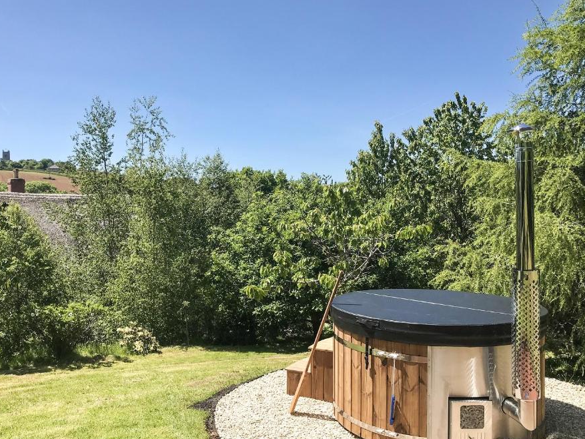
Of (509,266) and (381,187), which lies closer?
(509,266)

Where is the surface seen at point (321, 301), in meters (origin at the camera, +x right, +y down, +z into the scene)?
(0.82, 2.31, 13.34)

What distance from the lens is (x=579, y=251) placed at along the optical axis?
312 inches

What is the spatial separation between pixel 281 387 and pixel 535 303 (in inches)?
178

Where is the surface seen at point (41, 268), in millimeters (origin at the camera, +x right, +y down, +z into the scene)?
(-6182, 1206, 11670)

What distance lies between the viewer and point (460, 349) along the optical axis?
16.2 feet

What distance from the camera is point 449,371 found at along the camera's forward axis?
4.94m

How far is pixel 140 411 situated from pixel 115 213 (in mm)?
11873

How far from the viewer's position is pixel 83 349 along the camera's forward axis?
12.2m

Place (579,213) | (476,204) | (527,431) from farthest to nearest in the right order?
(476,204) > (579,213) > (527,431)

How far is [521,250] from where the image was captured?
4.17 meters

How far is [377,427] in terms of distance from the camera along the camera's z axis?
17.4 feet

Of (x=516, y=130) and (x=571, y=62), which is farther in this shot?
(x=571, y=62)

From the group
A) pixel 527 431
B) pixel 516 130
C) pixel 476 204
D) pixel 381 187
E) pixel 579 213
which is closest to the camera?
pixel 516 130

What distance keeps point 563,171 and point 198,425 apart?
24.0ft

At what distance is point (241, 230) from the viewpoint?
15122mm

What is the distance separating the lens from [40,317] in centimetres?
1123

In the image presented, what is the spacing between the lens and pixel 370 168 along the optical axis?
1902 cm

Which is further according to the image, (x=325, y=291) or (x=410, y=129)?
(x=410, y=129)

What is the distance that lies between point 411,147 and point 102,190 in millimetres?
11878

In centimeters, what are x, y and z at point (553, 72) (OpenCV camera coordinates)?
(512, -289, 941)

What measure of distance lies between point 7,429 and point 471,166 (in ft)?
31.5

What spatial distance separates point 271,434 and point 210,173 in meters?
18.6
